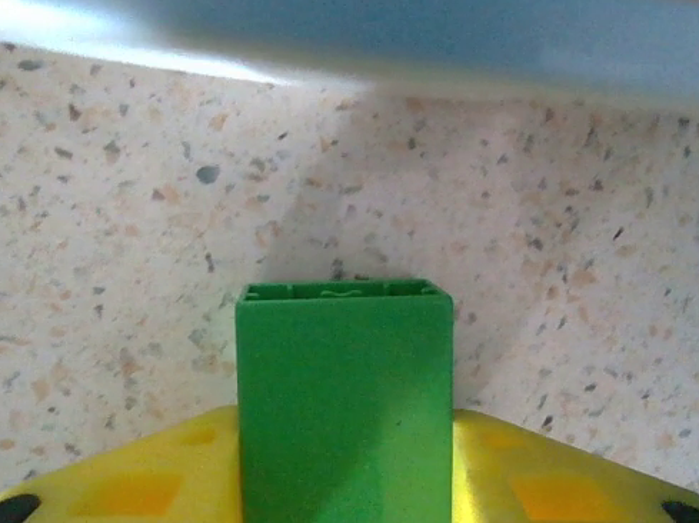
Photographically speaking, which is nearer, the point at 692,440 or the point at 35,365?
the point at 35,365

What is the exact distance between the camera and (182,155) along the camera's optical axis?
0.09m

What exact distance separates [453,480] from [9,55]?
96 millimetres

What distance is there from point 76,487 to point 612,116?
0.10 metres

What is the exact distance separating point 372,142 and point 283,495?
0.06m

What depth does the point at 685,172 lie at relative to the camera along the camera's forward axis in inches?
4.15

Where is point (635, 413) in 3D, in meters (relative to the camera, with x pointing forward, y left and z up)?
(0.109, -0.055, -0.029)

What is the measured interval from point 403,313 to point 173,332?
3.9cm

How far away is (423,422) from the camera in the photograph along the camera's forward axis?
0.280ft

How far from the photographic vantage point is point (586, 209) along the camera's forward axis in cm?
10.3

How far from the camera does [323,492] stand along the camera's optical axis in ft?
0.28

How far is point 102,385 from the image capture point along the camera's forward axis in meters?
0.09

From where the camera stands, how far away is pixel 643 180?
0.342 ft

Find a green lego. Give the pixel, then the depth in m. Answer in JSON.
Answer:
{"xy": [343, 410], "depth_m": 0.084}

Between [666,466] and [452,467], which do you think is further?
[666,466]

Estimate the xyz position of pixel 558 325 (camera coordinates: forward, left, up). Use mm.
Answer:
(104, -39, -12)

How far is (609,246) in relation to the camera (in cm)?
10.4
